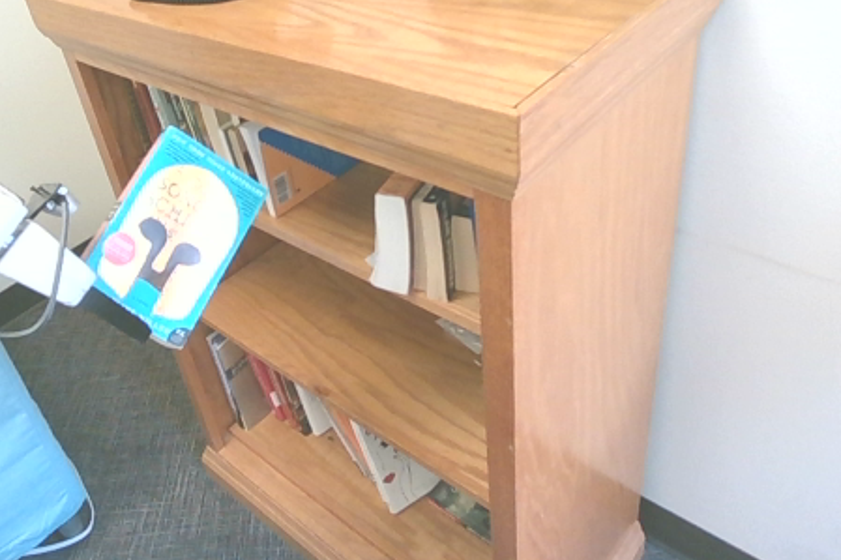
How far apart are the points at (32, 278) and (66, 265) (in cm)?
2.9
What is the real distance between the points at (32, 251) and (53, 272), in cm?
2.5
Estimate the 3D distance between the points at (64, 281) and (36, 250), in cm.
3.6
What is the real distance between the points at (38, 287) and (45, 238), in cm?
4.2
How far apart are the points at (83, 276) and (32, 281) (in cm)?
4.1
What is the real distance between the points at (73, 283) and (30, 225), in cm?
6.2
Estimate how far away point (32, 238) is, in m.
0.630
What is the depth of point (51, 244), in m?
0.634
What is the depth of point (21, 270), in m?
0.622
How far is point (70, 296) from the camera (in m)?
0.639
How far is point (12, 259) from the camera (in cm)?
62.3
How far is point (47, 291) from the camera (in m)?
0.630
